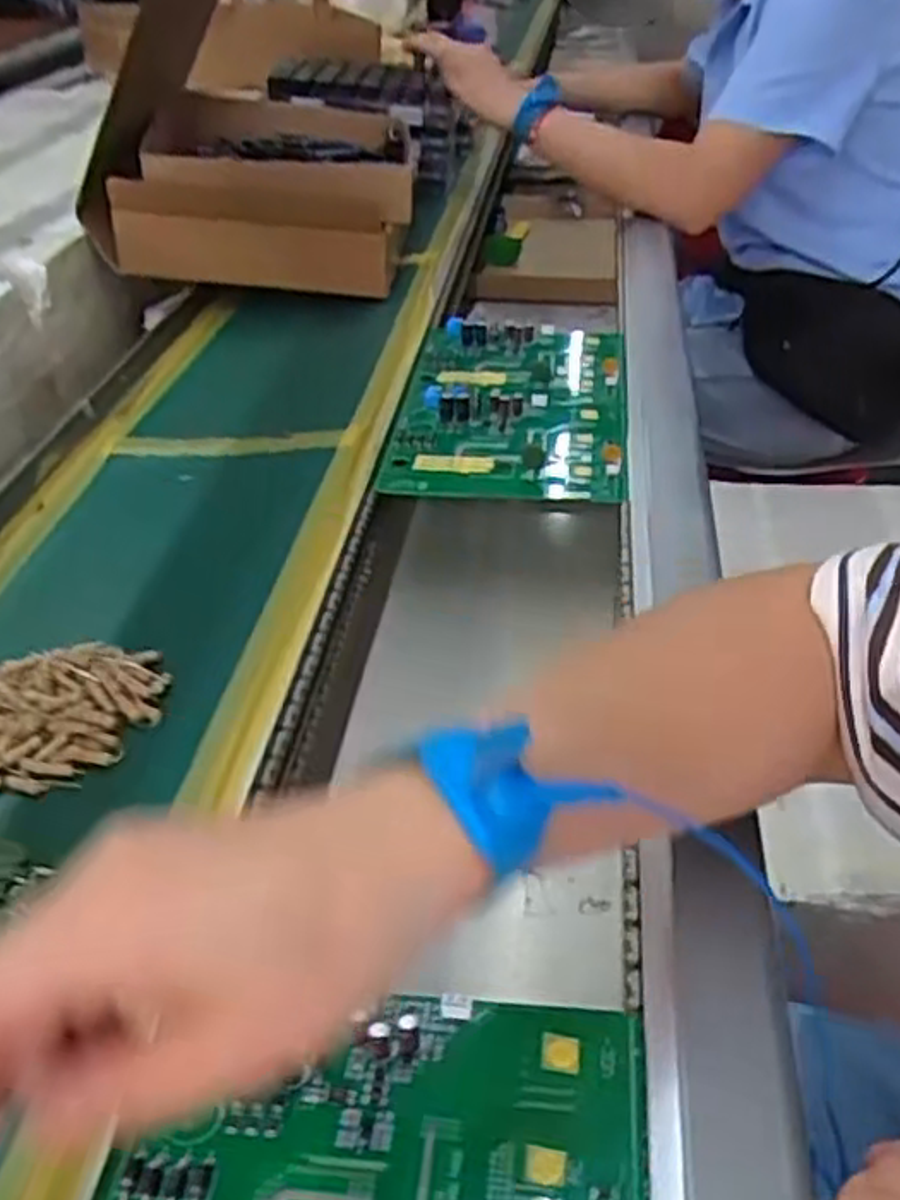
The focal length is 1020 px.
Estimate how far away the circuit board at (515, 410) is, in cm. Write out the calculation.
Opposite edges: (394, 421), (625, 421)
Physical size ≈ 16.4 cm
Size in the image = 625 - 394 = 231 px
Distance from the camera = focal length × physical size / size in the image = 1020 × 16.4 / 231 = 72.4 cm
